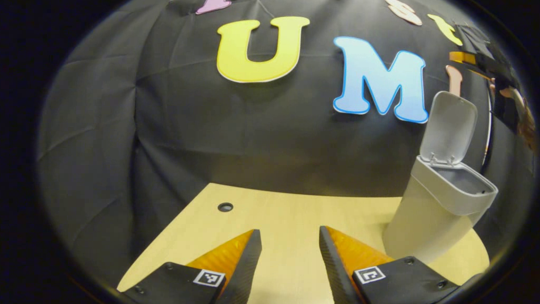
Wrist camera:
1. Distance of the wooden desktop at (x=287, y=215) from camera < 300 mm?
nope
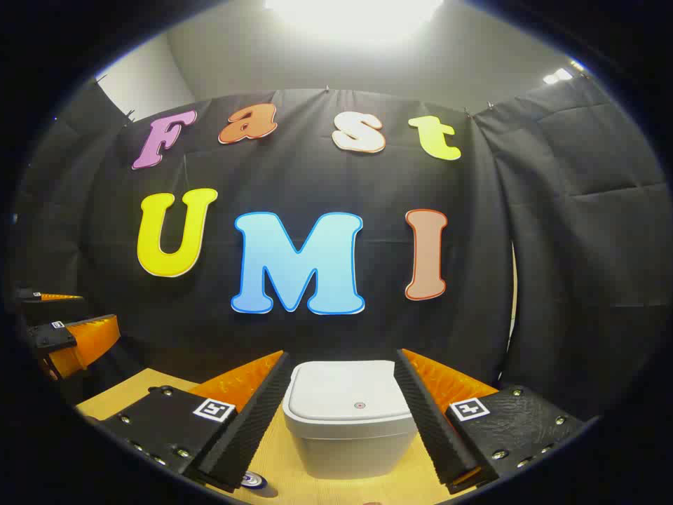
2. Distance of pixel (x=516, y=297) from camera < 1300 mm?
yep
